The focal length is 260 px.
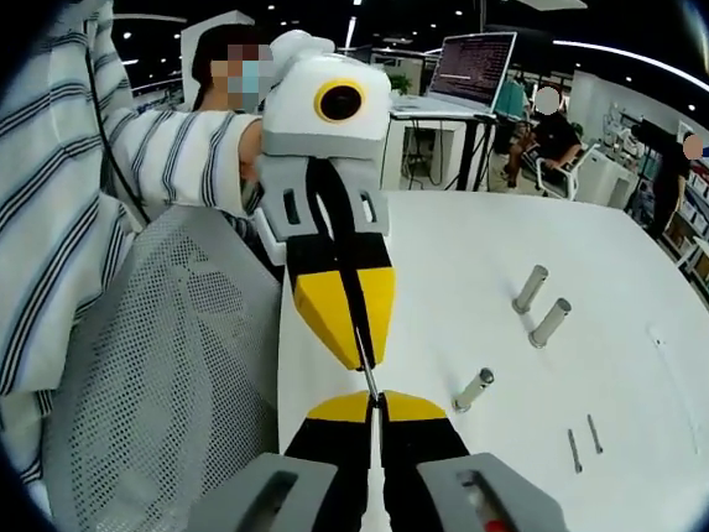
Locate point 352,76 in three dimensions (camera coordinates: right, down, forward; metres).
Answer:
(-0.002, -0.100, 0.112)

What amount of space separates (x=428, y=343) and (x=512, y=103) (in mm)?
1841

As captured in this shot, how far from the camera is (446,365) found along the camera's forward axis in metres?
0.24

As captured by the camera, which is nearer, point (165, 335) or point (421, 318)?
point (165, 335)

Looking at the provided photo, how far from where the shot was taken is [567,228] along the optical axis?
1.483 feet

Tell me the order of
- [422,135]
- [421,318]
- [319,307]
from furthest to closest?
[422,135] > [421,318] > [319,307]

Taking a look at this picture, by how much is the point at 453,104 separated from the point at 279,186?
0.66 m

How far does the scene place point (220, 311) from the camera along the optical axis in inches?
9.33

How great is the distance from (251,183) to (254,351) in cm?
17.1

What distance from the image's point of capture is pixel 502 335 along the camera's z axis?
25.9 cm

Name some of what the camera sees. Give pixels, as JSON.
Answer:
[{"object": "spare cotter pins", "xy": [574, 449]}]

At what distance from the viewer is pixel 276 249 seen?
0.416 ft

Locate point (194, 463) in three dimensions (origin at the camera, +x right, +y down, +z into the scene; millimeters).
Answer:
(-135, 161, 140)

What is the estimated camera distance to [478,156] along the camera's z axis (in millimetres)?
1772

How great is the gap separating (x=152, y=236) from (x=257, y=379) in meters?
0.18

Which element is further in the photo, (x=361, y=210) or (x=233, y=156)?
(x=233, y=156)

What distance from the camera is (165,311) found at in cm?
18.3

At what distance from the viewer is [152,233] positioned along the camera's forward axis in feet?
0.62
